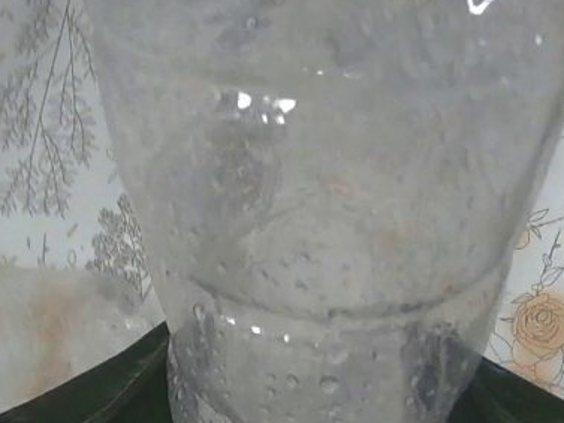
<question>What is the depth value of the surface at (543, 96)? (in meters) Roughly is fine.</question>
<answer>about 0.27 meters</answer>
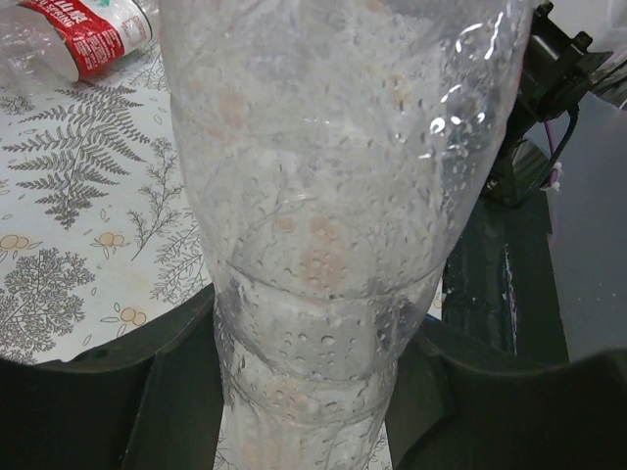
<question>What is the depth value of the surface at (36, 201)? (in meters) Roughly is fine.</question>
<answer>about 0.28 meters</answer>
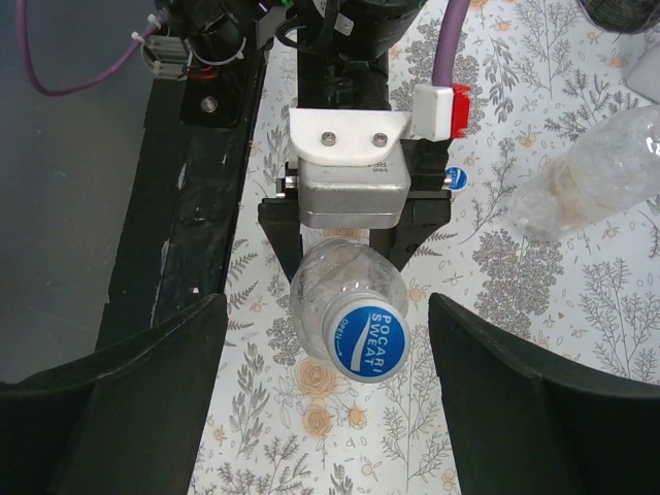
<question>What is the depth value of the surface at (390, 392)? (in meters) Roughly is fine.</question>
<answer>about 0.39 meters</answer>
